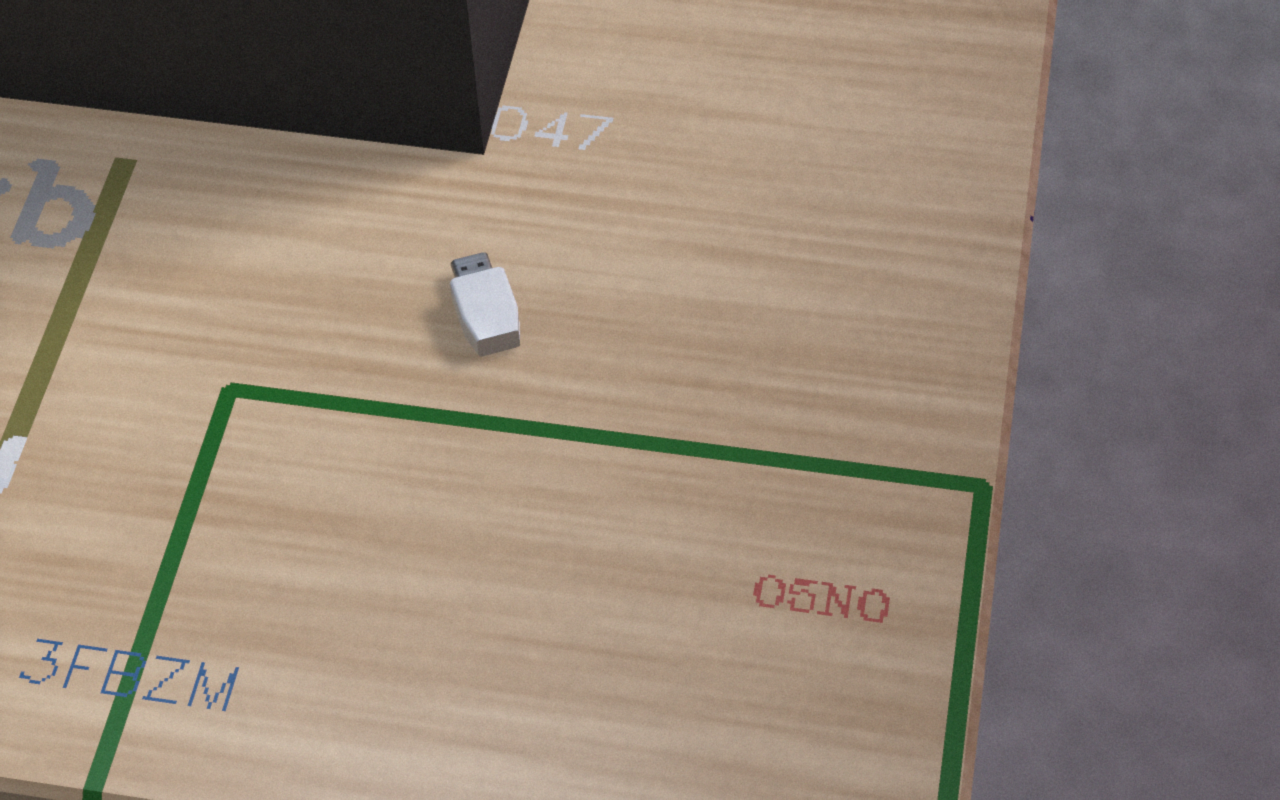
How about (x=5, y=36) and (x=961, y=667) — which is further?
(x=5, y=36)

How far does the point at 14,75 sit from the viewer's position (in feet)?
1.83

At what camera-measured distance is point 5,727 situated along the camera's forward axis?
0.47 meters

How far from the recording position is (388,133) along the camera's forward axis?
0.55 meters

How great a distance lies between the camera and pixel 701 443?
50.4 centimetres

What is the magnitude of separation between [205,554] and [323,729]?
0.05m

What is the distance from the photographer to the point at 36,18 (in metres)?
0.54

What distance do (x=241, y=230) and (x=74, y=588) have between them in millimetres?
95

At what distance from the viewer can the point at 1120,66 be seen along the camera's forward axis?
1643mm

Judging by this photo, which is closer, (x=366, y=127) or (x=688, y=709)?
(x=688, y=709)

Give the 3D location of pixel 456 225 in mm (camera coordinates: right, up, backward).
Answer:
(-40, 38, -540)

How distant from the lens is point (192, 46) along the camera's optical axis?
54.1cm

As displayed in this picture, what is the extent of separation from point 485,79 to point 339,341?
0.07m

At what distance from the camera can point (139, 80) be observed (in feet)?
1.81

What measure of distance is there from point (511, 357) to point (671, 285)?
38 millimetres

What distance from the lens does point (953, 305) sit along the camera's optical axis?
0.52 m

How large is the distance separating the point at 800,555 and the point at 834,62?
0.440ft

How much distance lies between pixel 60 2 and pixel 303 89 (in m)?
0.06

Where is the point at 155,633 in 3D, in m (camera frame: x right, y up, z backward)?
(-0.094, -0.045, -0.480)

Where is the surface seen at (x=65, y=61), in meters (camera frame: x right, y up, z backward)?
(-0.128, 0.075, -0.552)
